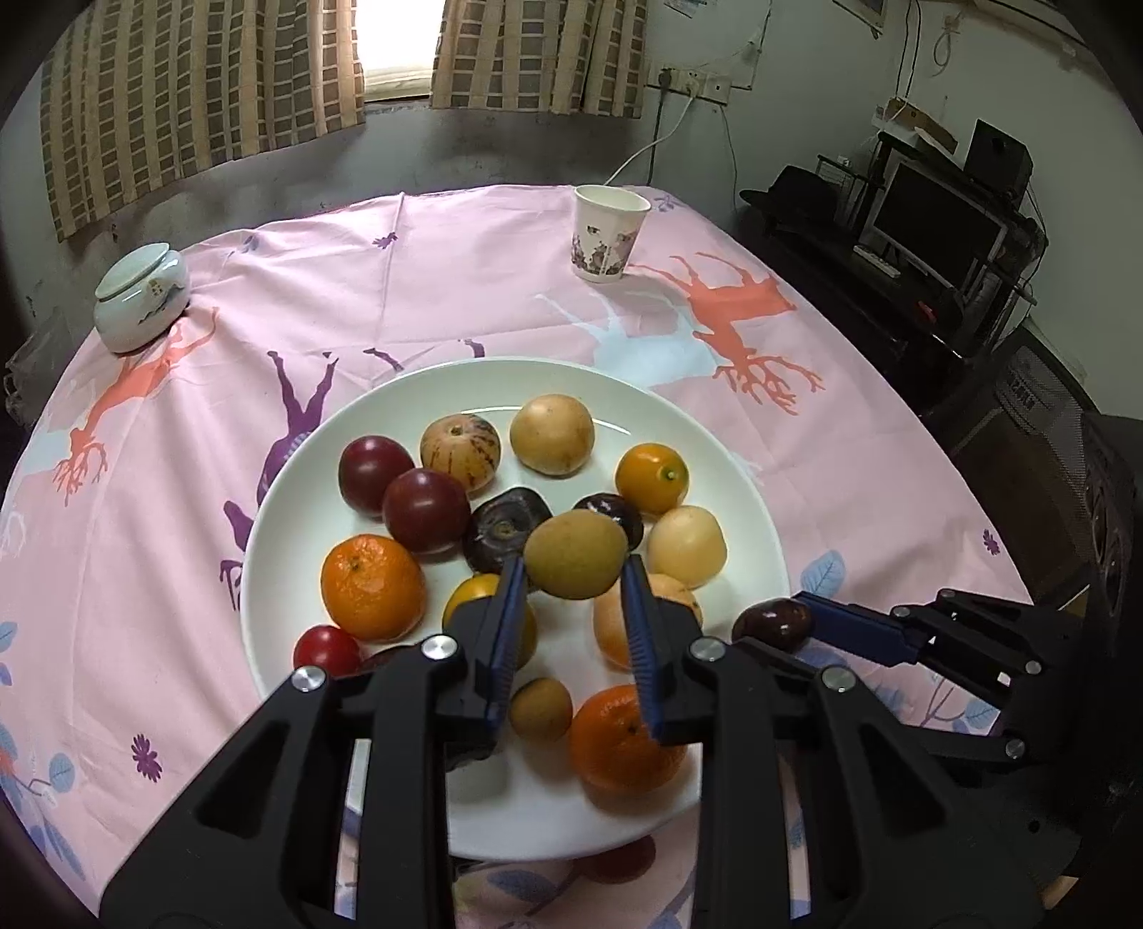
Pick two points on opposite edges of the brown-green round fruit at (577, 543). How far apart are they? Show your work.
Physical size ≈ 2.5 cm
Edge pixels: (558, 596), (590, 511)
Size in pixels = sqrt((590 - 558)^2 + (596 - 511)^2) = 91 px
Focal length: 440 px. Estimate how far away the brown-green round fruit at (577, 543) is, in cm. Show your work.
Depth = focal length * physical size / size in pixels = 440 * 2.5 / 91 = 12.1 cm
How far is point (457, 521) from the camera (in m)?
0.19
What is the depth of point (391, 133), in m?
0.74
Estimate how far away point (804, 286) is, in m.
0.95
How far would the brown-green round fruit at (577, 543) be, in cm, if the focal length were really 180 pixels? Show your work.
Depth = focal length * physical size / size in pixels = 180 * 2.5 / 91 = 4.9 cm
